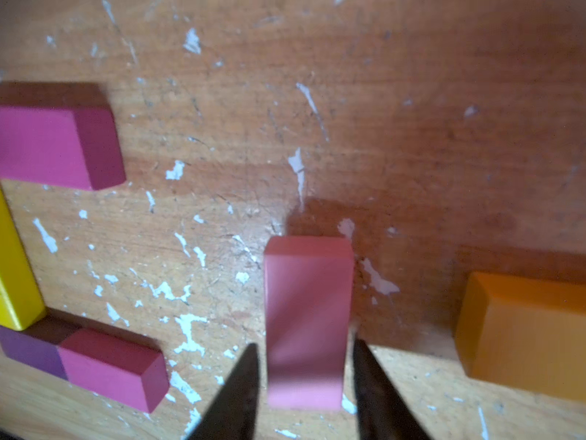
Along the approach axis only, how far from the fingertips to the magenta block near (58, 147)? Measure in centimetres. 3.3
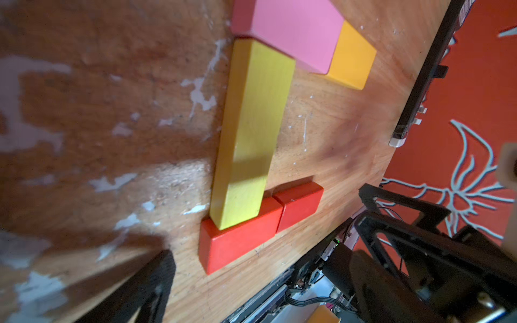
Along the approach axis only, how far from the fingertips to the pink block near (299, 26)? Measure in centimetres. 3.4
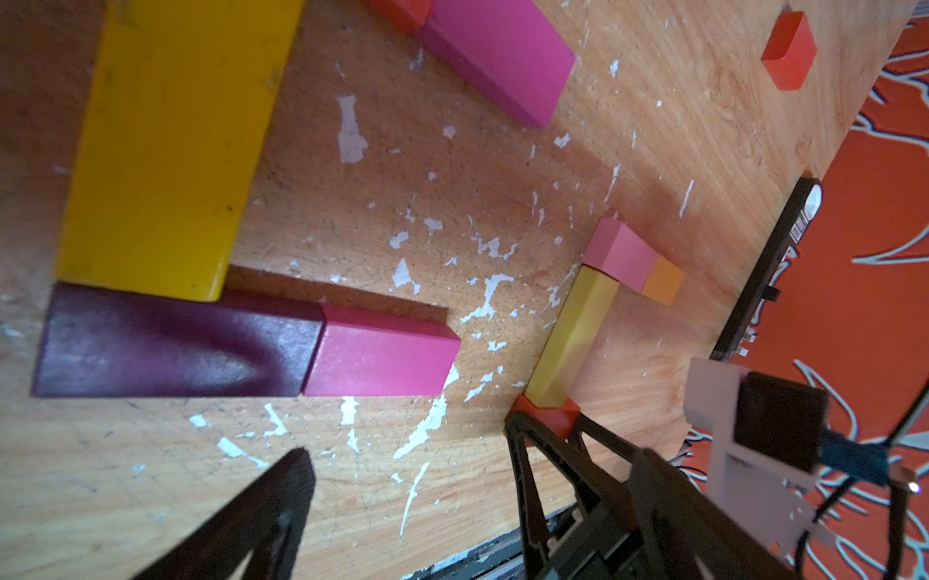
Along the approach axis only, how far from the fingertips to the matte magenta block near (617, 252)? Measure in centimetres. 11.8
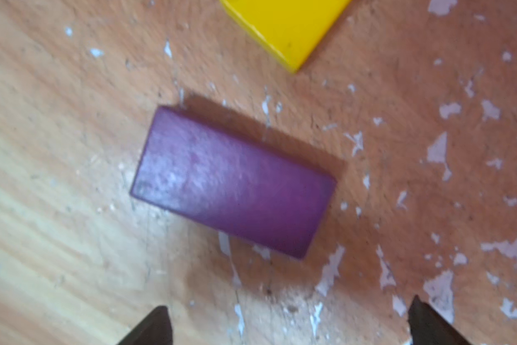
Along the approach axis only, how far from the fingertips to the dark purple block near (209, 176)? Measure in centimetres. 1.3
